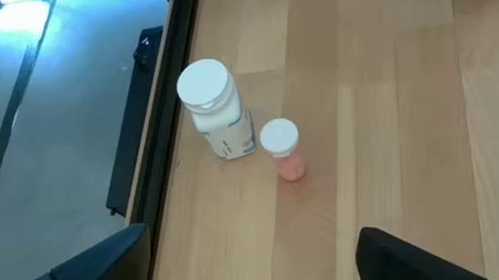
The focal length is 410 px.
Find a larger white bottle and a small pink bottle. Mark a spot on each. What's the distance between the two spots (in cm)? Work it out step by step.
Larger white bottle: at (214, 109), depth ≈ 29.2 cm
Small pink bottle: at (280, 148), depth ≈ 27.8 cm
Gap in the image plane ≈ 5.3 cm
Depth gap = 29.2 - 27.8 = 1.4 cm
Total distance = √(gap in the image plane² + depth gap²) = √(5.3² + 1.4²) = 5.5 cm
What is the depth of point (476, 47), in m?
0.324
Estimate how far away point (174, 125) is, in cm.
38.7
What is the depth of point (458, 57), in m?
0.326
